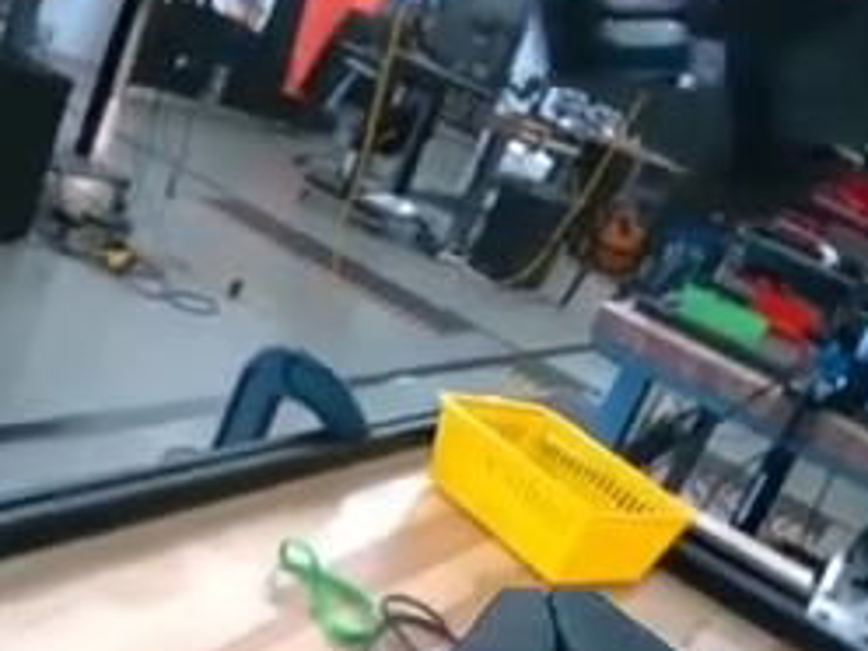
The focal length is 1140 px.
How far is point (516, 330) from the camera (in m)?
5.59
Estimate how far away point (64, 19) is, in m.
4.87
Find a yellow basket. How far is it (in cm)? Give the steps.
Position in the image: (589, 523)
Endpoints: (443, 420), (649, 566)
Apparent span = sqrt((649 - 443)**2 + (566 - 420)**2) = 252 px
Real span ~ 15.8 cm
Depth = focal length * real span / apparent span = 1140 * 15.8 / 252 = 71.5 cm
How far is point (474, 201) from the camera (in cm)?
585.6
